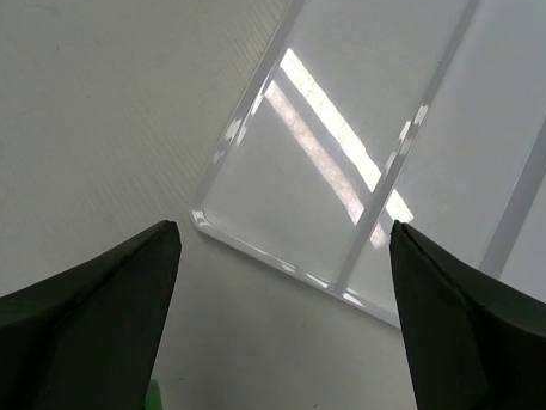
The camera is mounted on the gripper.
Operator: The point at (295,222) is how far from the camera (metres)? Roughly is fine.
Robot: about 0.30 m
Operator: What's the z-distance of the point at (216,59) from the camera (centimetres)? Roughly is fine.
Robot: about 31 cm
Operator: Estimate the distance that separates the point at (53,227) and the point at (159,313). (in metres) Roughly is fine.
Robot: about 0.21 m
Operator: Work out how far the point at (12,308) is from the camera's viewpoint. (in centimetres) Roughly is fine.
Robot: about 8 cm
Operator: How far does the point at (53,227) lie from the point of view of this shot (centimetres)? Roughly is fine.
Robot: about 31 cm
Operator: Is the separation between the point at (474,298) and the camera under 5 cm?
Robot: no
